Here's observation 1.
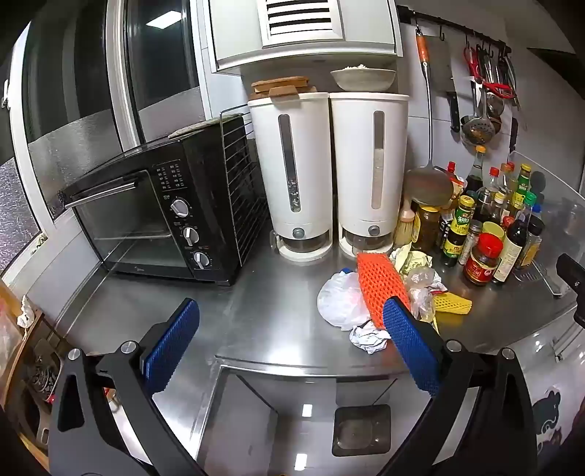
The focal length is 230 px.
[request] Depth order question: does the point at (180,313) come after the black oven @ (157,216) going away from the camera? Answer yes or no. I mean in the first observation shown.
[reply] no
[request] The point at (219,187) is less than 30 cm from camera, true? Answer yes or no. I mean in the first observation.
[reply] no
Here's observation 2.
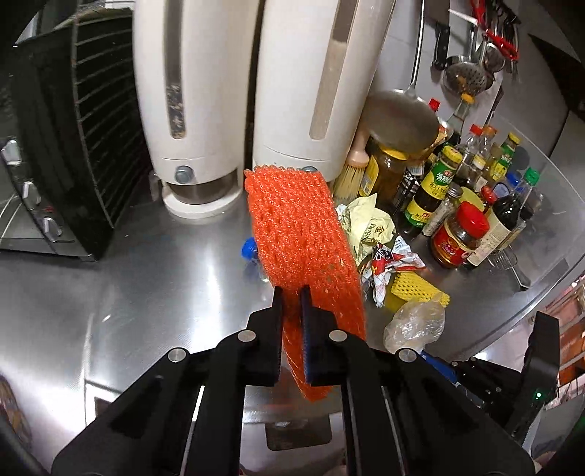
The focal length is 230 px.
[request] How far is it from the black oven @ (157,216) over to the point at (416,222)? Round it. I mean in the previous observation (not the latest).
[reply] 62 cm
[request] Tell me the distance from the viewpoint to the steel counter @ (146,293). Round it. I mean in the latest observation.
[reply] 25 cm
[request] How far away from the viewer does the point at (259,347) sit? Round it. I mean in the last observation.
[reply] 7 cm
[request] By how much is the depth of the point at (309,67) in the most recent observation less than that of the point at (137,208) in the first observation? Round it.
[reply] 23 cm
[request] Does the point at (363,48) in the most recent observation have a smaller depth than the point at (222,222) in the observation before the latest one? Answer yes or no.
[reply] yes
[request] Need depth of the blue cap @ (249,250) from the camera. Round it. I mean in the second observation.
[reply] 28 cm
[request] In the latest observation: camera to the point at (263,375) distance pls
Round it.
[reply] 6 cm
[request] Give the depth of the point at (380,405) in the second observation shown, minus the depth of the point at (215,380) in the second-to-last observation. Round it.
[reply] -28 cm
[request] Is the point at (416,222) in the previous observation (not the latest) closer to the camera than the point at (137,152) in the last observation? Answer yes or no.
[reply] no
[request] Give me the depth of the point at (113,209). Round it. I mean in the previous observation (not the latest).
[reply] 44 cm
